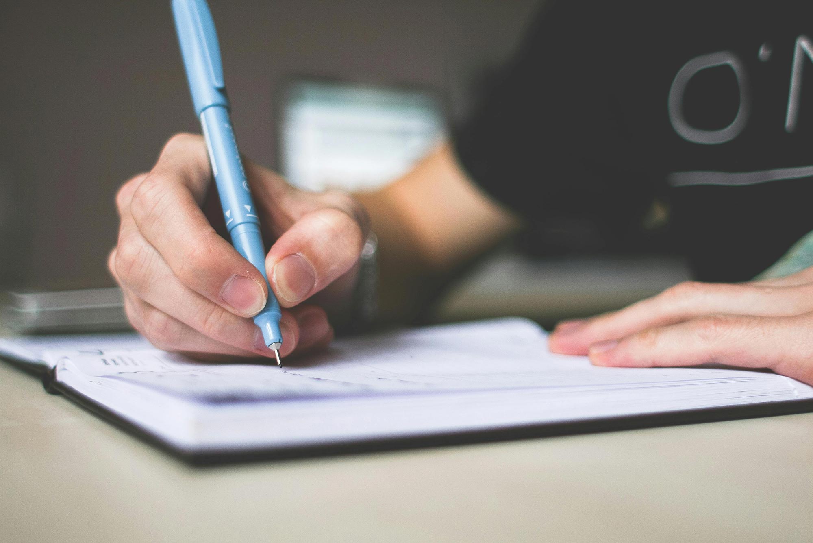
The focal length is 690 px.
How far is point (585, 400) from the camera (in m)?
0.180
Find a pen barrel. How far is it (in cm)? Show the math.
Position in the image: (239, 206)
Opposite edges: (211, 105), (276, 341)
Size in pixels = √((276 - 211)² + (341 - 105)²) = 245 px
Actual size ≈ 8.2 cm
Depth = focal length · actual size / size in pixels = 690 · 8.2 / 245 = 23.1 cm
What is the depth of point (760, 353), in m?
0.218
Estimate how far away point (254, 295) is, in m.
0.209
